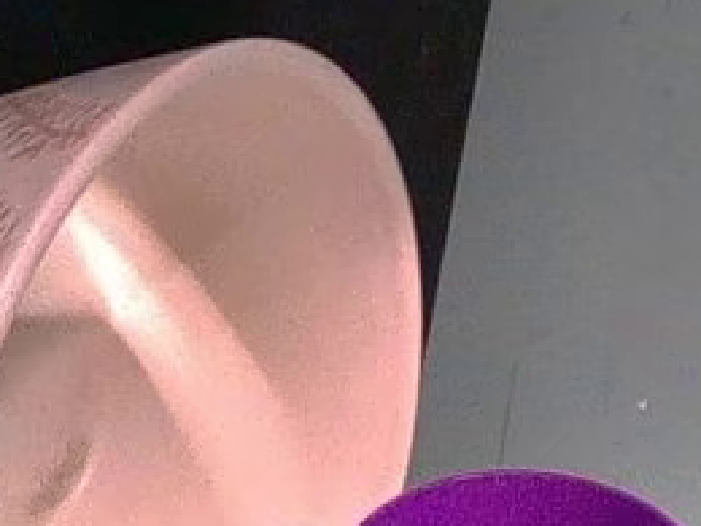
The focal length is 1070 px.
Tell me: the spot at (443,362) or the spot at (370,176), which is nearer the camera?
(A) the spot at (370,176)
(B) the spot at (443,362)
(A)
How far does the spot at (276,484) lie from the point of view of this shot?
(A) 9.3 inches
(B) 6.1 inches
(A)
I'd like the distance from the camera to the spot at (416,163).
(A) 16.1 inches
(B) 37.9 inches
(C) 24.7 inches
(A)
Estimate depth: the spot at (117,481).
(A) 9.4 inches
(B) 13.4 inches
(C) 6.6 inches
(A)
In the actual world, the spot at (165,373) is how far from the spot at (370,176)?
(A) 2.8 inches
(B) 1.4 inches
(A)
